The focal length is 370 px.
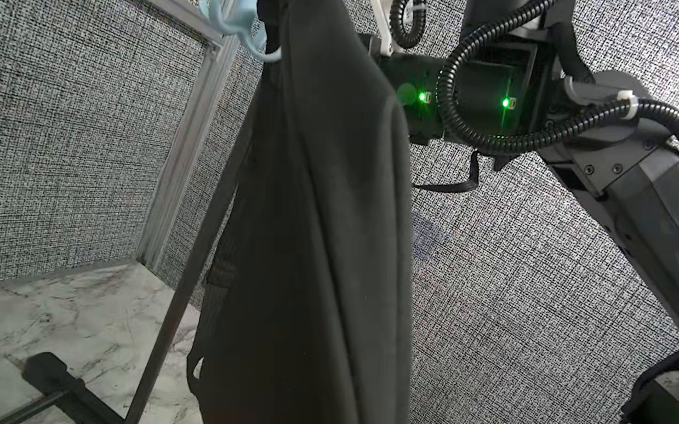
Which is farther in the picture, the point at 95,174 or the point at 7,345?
the point at 95,174

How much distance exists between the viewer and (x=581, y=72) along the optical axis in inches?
9.38

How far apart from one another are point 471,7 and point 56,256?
718 mm

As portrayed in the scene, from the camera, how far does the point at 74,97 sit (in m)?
0.57

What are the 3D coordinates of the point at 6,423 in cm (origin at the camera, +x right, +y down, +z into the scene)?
(-34.3, 20.6, 38.2)

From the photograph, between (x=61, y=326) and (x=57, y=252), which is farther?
(x=57, y=252)

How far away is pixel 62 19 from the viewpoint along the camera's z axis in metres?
0.51

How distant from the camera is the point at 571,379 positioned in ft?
1.86

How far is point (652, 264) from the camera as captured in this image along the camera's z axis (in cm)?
24.2

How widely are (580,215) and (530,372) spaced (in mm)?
255

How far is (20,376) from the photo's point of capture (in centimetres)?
44.6

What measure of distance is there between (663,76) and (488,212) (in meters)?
0.29

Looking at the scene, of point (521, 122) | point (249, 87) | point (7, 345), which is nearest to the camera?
point (521, 122)

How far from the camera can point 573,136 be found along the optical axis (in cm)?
23.2

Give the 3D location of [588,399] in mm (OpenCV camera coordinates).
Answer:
(405, 285, 559)

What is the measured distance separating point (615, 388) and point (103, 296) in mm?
847

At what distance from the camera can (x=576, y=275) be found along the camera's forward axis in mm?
561

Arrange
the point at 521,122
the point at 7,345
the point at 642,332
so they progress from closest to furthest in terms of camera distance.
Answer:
1. the point at 521,122
2. the point at 7,345
3. the point at 642,332

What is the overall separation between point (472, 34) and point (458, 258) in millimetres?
433

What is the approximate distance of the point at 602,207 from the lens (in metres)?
0.25

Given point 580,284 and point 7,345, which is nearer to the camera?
point 7,345

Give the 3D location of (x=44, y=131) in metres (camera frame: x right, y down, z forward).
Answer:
(-0.417, -0.105, 0.551)

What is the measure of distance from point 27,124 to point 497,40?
60.1cm
